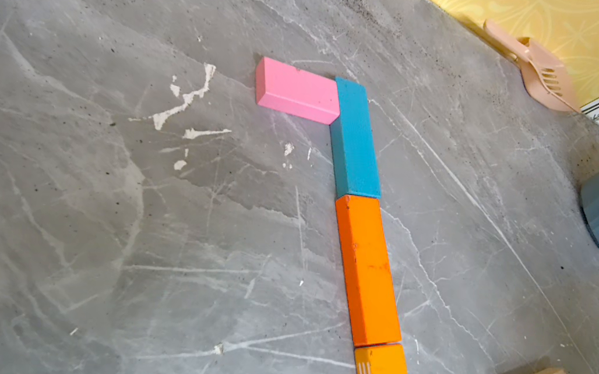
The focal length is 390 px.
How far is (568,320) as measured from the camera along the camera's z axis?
0.37 metres

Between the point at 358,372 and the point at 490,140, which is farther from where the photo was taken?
the point at 490,140

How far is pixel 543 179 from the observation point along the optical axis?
444mm

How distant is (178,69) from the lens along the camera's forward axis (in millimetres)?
244

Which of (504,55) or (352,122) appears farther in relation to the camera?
(504,55)

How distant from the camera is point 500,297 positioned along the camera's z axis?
1.072 feet

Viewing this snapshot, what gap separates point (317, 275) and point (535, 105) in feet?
1.41

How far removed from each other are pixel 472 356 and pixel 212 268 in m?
0.20

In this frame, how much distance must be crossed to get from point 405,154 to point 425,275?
0.314 ft

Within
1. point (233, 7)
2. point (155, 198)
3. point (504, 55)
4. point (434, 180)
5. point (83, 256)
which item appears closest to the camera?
point (83, 256)

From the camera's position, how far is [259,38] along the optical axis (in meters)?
0.29

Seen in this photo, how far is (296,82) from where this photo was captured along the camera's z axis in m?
0.27

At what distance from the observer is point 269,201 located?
0.24 m

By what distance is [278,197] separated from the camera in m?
0.25

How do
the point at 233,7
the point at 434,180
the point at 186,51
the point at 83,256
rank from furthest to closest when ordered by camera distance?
the point at 434,180
the point at 233,7
the point at 186,51
the point at 83,256

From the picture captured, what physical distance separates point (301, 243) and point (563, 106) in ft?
1.57

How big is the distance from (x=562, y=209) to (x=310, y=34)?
1.152ft

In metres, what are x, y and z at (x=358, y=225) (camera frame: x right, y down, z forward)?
(0.040, 0.024, 0.257)

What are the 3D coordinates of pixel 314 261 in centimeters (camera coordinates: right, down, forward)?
(1.0, 4.4, 24.5)

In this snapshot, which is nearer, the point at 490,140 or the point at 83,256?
the point at 83,256

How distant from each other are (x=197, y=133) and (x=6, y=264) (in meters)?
0.11

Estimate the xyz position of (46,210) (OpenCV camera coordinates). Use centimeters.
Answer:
(-11.4, 1.0, 18.2)

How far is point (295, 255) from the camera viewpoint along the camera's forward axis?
24.0 cm
